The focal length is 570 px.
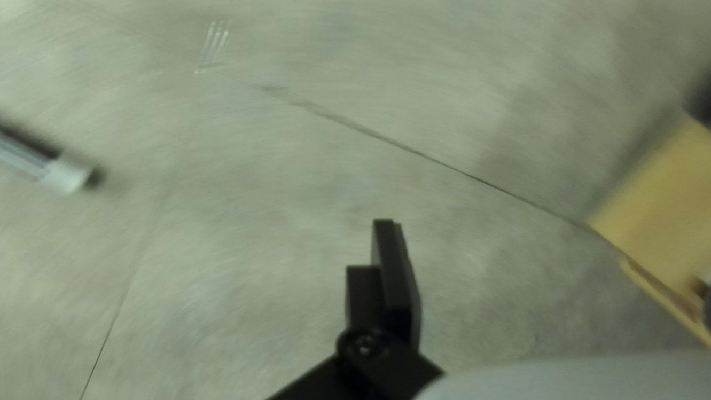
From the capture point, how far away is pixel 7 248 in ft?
1.128

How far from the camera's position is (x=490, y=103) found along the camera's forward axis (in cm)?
36.7

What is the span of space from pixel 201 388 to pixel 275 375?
0.185 ft

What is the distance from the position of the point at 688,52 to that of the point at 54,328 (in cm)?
45.2

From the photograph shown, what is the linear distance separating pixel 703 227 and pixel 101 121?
1.024ft

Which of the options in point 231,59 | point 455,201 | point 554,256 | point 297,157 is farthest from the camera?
point 554,256

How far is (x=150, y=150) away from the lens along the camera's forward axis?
1.104 ft

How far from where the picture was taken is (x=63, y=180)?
32.1 cm

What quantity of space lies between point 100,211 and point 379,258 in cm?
27.0

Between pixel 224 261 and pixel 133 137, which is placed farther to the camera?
pixel 224 261

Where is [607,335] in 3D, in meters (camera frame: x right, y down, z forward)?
(0.204, 0.110, 0.471)

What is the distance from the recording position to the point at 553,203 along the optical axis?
407 millimetres

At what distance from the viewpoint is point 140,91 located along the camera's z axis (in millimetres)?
322

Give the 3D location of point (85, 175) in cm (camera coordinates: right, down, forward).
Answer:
(-16.1, -1.5, 33.4)

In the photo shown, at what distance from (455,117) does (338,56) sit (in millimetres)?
85

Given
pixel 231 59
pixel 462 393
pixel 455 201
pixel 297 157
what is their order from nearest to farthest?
pixel 462 393 → pixel 231 59 → pixel 297 157 → pixel 455 201

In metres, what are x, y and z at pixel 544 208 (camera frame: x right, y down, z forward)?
(0.131, 0.006, 0.407)

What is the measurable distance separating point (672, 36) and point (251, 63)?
26.2 centimetres

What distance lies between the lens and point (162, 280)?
373 millimetres

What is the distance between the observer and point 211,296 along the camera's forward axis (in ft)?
1.265

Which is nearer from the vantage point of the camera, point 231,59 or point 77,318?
point 231,59

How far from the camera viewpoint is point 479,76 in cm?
35.8

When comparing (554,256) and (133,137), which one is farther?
(554,256)
